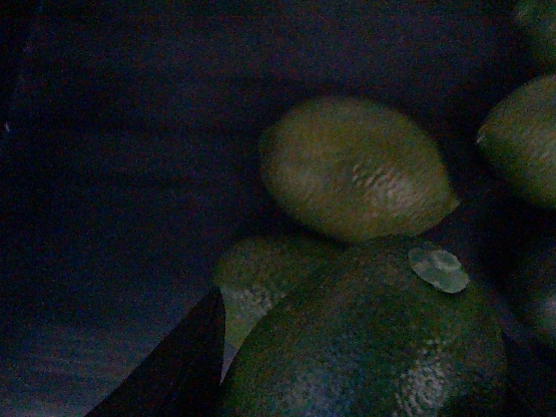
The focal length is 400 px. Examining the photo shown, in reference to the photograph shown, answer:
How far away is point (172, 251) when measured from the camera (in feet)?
0.638

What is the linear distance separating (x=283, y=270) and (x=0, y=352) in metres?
0.149

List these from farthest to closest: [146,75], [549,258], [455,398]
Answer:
1. [146,75]
2. [549,258]
3. [455,398]

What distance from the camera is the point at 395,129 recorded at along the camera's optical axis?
0.518ft

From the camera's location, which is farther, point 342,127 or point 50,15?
point 50,15

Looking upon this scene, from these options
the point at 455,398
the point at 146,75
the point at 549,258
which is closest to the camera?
the point at 455,398

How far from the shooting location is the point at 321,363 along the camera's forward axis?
2.49 inches

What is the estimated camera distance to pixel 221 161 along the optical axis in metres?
0.202

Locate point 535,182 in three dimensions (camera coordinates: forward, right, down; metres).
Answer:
(0.155, 0.102, -0.010)

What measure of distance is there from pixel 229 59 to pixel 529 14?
0.481ft

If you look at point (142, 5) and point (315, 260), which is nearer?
point (315, 260)

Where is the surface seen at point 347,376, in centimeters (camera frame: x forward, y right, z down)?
(6.1, 1.1, 2.6)

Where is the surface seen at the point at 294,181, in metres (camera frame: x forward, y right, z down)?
(0.159, 0.006, -0.011)

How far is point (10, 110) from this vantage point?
0.219 meters

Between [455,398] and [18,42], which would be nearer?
[455,398]

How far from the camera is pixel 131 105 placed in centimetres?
21.3

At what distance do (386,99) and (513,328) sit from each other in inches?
4.80

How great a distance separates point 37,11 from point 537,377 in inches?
11.18

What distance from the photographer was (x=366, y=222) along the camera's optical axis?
153mm

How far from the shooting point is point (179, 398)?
6.7cm

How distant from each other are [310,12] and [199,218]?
12.7 centimetres

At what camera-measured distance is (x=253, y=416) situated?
6.4 centimetres
